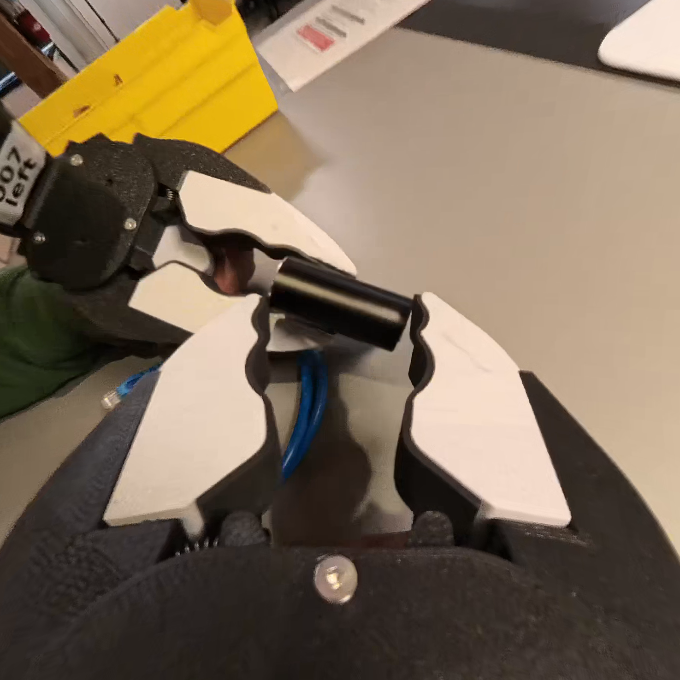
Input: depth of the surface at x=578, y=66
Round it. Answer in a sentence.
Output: From where the picture was taken, the surface at x=578, y=66 is about 26 centimetres away.
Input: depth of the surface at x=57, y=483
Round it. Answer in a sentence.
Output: From where the picture was taken, the surface at x=57, y=483 is about 7 centimetres away.
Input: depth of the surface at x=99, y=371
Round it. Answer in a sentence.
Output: From where the picture was taken, the surface at x=99, y=371 is about 31 centimetres away.
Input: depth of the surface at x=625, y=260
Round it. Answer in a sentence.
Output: From where the picture was taken, the surface at x=625, y=260 is about 18 centimetres away.
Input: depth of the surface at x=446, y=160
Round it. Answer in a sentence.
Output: From where the picture was taken, the surface at x=446, y=160 is about 26 centimetres away.
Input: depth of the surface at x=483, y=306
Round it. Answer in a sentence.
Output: From where the picture was taken, the surface at x=483, y=306 is about 20 centimetres away.
